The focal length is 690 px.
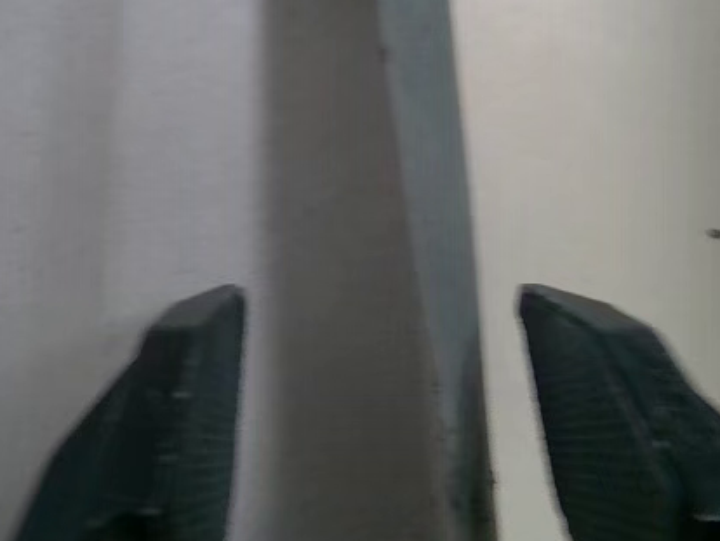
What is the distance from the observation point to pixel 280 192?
0.122 meters

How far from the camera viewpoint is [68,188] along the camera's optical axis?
0.120 metres

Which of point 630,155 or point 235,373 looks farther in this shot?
point 630,155

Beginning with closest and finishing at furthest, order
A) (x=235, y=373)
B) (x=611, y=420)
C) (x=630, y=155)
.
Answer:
(x=611, y=420)
(x=235, y=373)
(x=630, y=155)

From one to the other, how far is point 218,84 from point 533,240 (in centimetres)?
6.6

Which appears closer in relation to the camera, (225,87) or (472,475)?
(472,475)

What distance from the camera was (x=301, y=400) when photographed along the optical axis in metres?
0.107

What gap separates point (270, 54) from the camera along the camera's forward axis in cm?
13.1

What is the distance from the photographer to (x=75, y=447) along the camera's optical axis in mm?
67

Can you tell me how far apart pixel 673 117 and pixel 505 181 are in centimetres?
4.2

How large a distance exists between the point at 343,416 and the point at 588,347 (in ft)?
0.130

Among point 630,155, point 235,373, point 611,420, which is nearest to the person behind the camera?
point 611,420

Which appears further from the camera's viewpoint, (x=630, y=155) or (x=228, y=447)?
(x=630, y=155)

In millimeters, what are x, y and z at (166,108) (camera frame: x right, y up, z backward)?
(-36, 31, -127)

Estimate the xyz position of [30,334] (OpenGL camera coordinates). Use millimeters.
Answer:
(-55, -11, -111)

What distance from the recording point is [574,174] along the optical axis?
0.133 metres

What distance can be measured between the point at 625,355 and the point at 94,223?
0.088 metres

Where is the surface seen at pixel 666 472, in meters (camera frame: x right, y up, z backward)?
(0.028, -0.019, -0.066)

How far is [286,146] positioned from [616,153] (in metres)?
0.065

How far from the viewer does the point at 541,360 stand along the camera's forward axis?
0.093 metres

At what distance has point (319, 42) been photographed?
13.1 cm

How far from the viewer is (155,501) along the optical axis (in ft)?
0.203
